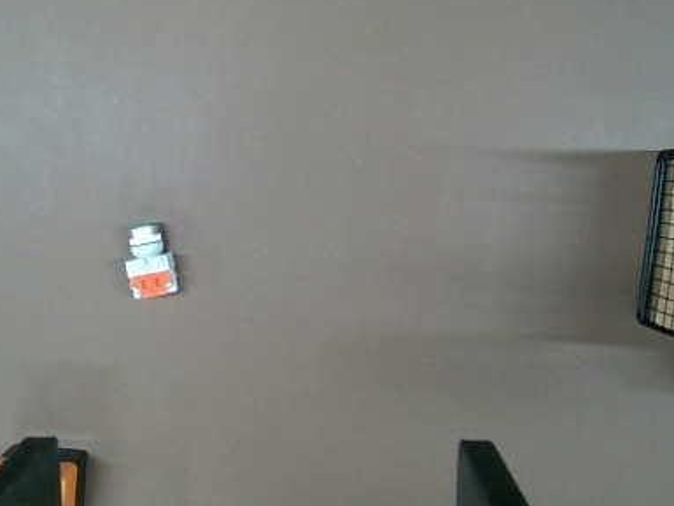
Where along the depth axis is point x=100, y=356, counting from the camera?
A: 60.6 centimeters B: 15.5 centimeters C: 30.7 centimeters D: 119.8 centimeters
A: 60.6 centimeters
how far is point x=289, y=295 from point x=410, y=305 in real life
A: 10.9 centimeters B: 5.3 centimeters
A: 10.9 centimeters
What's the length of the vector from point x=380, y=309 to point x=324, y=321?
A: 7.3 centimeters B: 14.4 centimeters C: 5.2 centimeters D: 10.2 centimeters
C: 5.2 centimeters
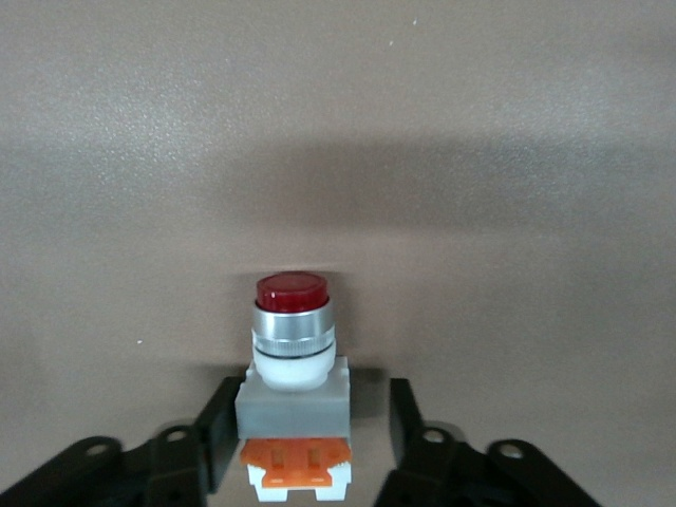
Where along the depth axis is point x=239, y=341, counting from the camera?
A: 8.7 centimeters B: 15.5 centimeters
B: 15.5 centimeters
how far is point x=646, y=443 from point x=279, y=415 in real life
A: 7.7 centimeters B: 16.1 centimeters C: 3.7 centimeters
B: 16.1 centimeters
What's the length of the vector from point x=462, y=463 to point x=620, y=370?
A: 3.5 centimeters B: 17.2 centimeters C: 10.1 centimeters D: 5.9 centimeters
C: 10.1 centimeters
